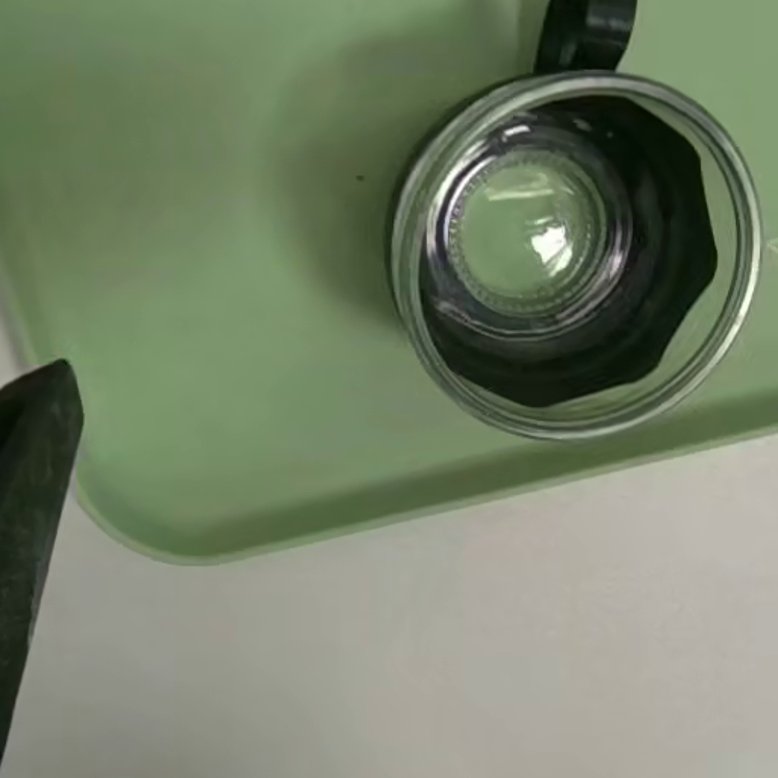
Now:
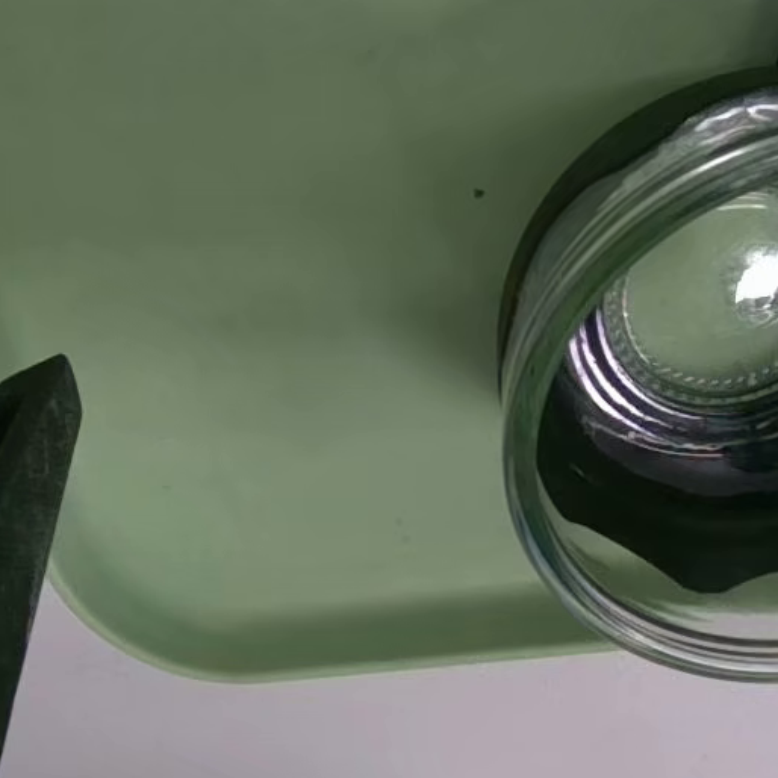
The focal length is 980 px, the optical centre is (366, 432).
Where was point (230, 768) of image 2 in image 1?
[215, 659]
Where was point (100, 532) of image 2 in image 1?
[111, 455]
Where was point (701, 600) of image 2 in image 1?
[538, 411]
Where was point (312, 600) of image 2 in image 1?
[272, 494]
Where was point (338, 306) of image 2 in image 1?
[276, 262]
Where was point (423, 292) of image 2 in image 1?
[332, 247]
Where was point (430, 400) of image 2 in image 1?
[344, 324]
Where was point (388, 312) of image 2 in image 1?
[310, 263]
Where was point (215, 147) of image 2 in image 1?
[189, 159]
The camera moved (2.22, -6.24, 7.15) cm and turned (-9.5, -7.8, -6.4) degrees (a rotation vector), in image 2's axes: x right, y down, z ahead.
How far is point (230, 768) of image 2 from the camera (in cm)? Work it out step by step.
Same point in image 1: (215, 659)
Lens distortion: small
With the camera's turn undone = (215, 659) rotated by (9.5, 7.8, 6.4) degrees = (337, 481)
Shift in y = 481 − 768 = -287 px
Pixels from centre = 481 − 432 = 49 px
Depth = (focal length × move down − pixels from centre × move ahead) ÷ shift = (980 × (-6.24) − 49 × 7.15) ÷ (-287) = (-6115.2 − 350.35) ÷ (-287) = -6465.55 ÷ (-287) = 22.5 cm
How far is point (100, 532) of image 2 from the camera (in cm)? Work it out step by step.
Same point in image 1: (111, 455)
Lens distortion: small
With the camera's turn undone = (111, 455) rotated by (9.5, 7.8, 6.4) degrees = (255, 272)
Shift in y = 272 − 532 = -260 px
Pixels from centre = 272 − 432 = -160 px
Depth = (focal length × move down − pixels from centre × move ahead) ÷ shift = (980 × (-6.24) − (-160) × 7.15) ÷ (-260) = (-6115.2 − (-1144)) ÷ (-260) = -4971.2 ÷ (-260) = 19.1 cm
